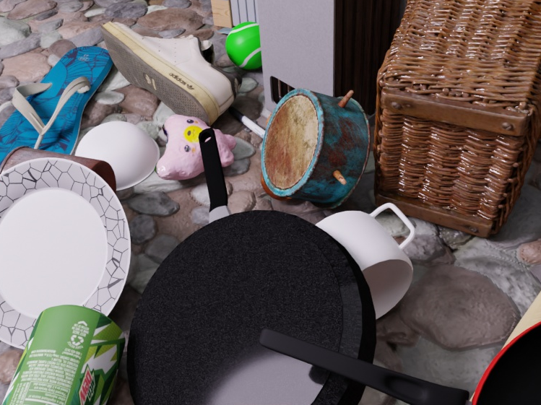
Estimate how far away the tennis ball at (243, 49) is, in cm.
91.5
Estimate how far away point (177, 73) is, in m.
0.848
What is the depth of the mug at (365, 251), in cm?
60.3
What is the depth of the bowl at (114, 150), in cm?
81.4
